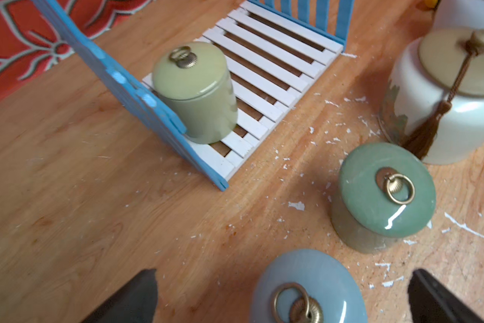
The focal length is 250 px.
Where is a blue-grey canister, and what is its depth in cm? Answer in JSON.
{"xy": [309, 319], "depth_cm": 15.5}
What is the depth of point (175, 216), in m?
0.30
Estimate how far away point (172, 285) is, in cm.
26.0
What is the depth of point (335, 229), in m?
0.28
